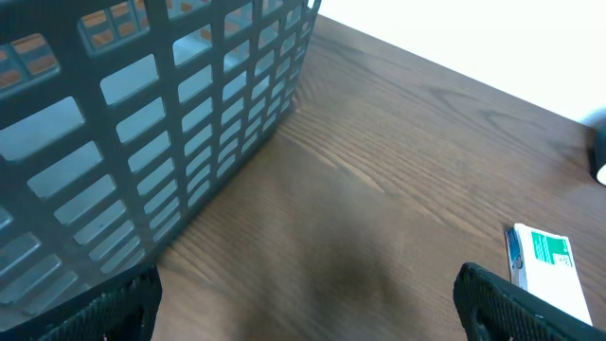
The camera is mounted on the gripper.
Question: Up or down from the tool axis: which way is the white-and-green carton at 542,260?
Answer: down

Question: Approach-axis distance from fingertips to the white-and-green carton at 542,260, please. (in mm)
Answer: about 158 mm

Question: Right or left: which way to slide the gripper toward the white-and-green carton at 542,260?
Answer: right

